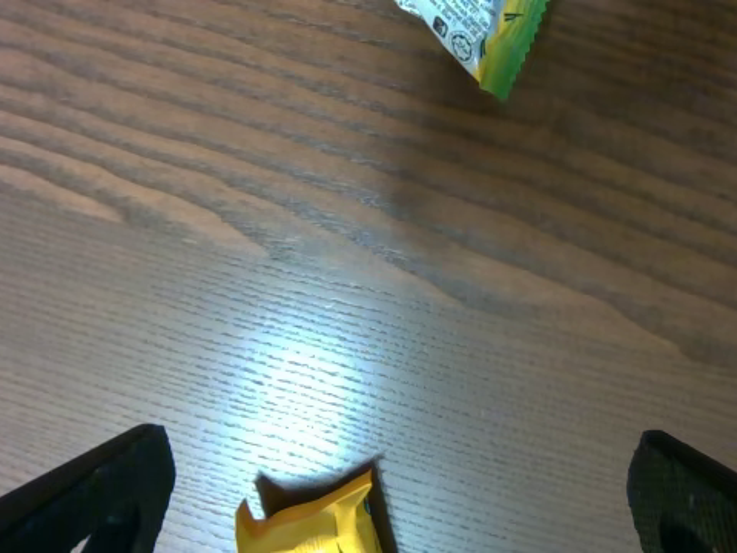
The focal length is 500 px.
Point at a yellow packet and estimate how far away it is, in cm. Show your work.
Location: (326, 524)
Edges: (236, 528), (367, 513)
Apparent size = sqrt((367 - 236)^2 + (528 - 513)^2) = 132 px
Real size ≈ 5.2 cm
Depth = focal length * real size / apparent size = 500 * 5.2 / 132 = 19.7 cm
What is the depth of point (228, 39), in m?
0.180
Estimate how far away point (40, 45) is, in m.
0.186
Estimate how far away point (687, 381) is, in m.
0.188
